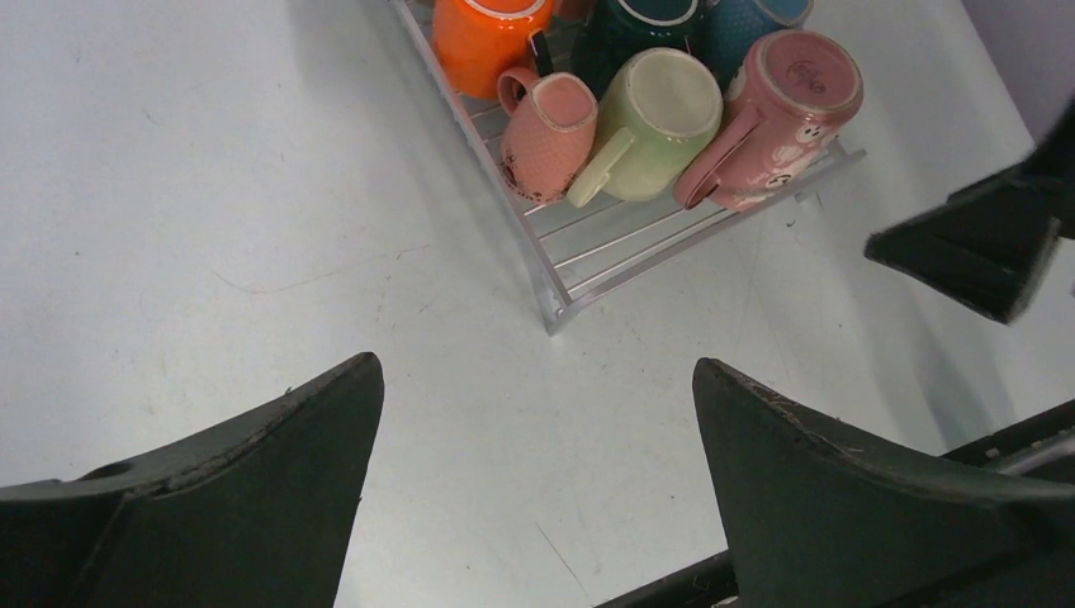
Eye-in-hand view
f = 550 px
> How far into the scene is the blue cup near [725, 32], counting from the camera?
approximately 42.6 centimeters
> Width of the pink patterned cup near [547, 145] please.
approximately 6.3 centimeters
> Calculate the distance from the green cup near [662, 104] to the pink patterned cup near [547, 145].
approximately 8.7 centimeters
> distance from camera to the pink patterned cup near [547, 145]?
approximately 36.9 centimeters
